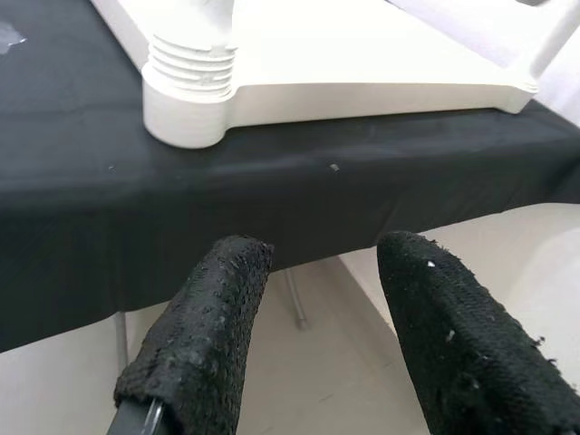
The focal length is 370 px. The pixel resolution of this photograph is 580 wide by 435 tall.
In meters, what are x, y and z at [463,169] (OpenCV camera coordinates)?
(0.177, -0.050, 0.386)

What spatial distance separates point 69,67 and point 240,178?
0.16m

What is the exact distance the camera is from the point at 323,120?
0.34 metres

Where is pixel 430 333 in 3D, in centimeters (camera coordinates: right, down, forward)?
(2.6, 2.2, 7.1)

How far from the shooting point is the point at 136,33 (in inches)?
11.25

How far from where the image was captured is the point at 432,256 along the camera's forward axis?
3.15 inches

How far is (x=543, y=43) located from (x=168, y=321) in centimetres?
60.4

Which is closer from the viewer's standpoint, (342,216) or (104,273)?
(104,273)

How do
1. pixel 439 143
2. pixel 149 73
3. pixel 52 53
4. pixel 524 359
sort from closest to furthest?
pixel 524 359, pixel 149 73, pixel 52 53, pixel 439 143

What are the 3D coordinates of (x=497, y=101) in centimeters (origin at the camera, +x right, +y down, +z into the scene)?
(28.0, -15.8, 50.8)

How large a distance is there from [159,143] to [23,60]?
0.423ft

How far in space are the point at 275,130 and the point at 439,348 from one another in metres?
0.26

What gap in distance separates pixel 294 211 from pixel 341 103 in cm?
11.4

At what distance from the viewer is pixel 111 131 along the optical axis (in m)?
0.24

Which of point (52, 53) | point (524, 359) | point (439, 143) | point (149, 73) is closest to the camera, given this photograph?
point (524, 359)

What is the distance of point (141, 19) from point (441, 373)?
0.32 meters

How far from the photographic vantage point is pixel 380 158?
320 millimetres

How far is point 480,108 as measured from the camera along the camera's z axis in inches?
20.16

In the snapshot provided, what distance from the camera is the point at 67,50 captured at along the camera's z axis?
0.30 metres

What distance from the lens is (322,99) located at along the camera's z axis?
1.029 feet

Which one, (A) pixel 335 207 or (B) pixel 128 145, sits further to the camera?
(A) pixel 335 207

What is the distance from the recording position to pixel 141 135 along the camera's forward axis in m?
0.25

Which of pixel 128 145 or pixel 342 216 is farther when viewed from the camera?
pixel 342 216
